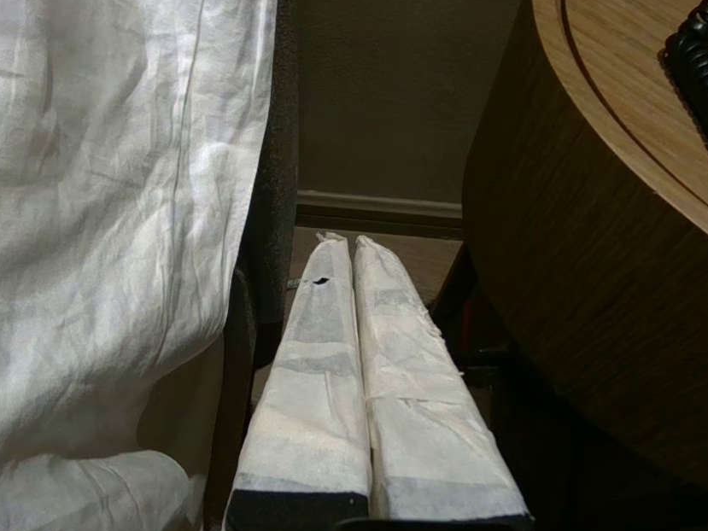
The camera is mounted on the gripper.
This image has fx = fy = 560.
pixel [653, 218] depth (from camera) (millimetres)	241
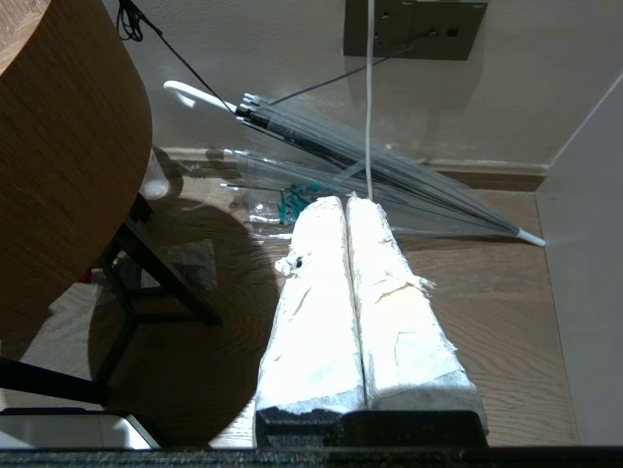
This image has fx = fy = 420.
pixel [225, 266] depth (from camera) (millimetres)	791
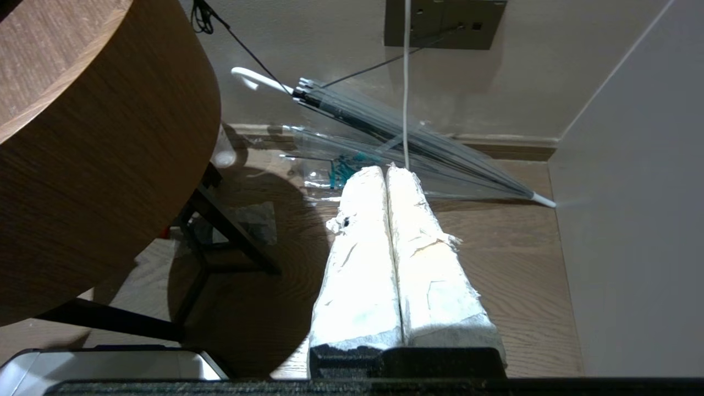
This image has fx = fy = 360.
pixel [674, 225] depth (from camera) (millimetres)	465
